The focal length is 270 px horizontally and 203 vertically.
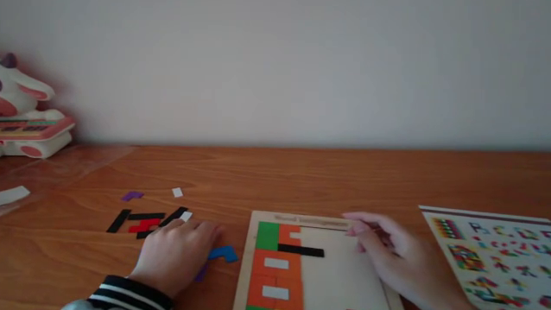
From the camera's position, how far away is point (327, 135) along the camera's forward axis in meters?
1.140

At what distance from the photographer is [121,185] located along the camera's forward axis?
0.470 metres

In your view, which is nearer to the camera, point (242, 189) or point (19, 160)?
point (242, 189)

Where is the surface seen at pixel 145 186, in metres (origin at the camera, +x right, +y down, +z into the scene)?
(-0.251, 0.080, 0.473)

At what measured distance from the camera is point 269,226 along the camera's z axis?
402mm

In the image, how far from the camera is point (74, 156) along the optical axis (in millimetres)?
561

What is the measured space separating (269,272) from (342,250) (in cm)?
10.8

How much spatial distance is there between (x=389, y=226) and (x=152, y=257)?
10.89 inches

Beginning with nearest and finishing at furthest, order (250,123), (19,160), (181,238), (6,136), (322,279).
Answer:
1. (181,238)
2. (322,279)
3. (6,136)
4. (19,160)
5. (250,123)

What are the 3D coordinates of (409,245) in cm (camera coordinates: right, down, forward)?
(13.8, 13.0, 32.1)

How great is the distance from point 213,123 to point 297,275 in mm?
699

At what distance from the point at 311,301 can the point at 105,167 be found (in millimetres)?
494

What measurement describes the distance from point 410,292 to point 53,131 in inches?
28.44

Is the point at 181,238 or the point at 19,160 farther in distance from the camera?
the point at 19,160

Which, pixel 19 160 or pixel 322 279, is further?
pixel 19 160

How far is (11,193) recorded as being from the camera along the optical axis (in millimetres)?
416

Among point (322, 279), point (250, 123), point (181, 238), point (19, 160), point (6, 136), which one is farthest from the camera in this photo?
point (250, 123)

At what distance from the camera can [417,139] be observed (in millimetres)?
1276

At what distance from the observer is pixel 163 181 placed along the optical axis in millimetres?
488

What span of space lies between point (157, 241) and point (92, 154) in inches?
17.31

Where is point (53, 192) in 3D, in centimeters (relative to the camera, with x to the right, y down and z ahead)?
(-42.7, 9.5, 43.4)

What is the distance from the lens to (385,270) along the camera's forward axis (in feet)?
1.020

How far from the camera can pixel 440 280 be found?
30.2cm
